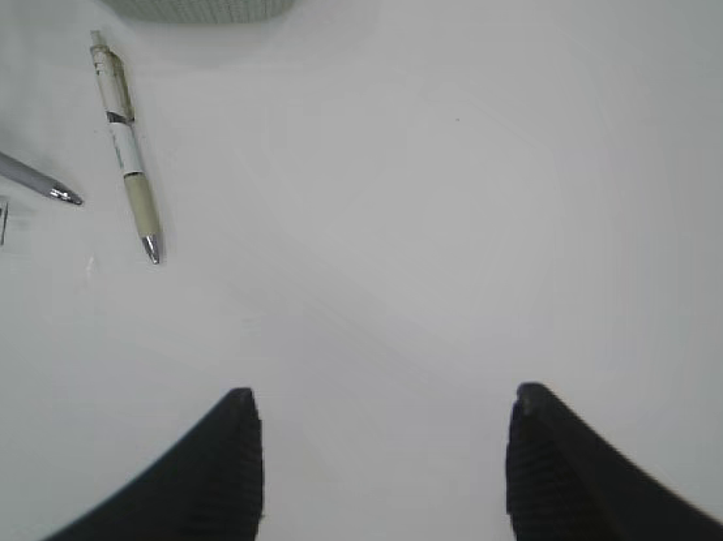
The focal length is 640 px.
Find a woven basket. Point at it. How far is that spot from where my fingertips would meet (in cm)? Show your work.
Where the fingertips would meet: at (383, 403), depth: about 12.1 cm
Woven basket: at (170, 1), depth: about 37.2 cm
Forward = object depth - fingertip depth = 37.2 - 12.1 = 25.1 cm
Right of the fingertips: about -12.5 cm
Down from the fingertips: about -17.9 cm
Distance = sqrt(forward^2 + right^2 + down^2) = sqrt(25.1^2 + (-12.5)^2 + (-17.9)^2) = 33.3 cm
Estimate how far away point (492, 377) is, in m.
0.404
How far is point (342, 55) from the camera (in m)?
0.421
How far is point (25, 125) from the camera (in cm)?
39.2
